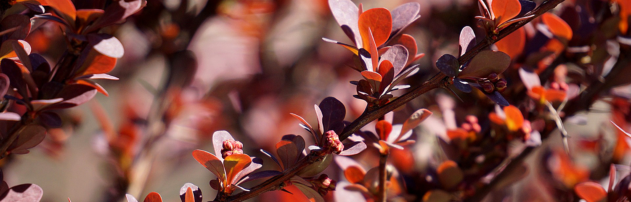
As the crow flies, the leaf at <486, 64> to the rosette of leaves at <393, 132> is 5 cm.
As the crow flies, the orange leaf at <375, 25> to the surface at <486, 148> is 12 cm.
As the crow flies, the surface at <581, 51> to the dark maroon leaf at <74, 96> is 23 cm.
